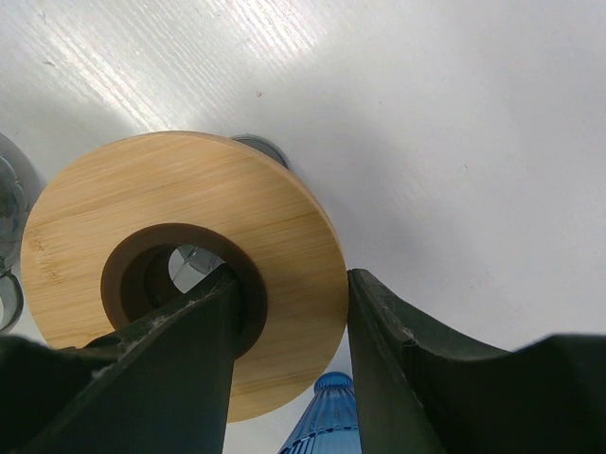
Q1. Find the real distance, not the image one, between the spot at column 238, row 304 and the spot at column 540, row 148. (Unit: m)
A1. Roughly 0.204 m.

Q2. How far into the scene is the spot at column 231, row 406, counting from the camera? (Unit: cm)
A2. Roughly 14.9 cm.

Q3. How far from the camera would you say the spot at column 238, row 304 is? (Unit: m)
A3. Roughly 0.133 m.

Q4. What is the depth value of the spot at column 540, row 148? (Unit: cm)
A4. Roughly 22.3 cm.

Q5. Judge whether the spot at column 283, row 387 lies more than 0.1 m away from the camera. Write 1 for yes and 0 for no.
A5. 1

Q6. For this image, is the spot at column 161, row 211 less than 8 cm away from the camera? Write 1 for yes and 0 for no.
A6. 0

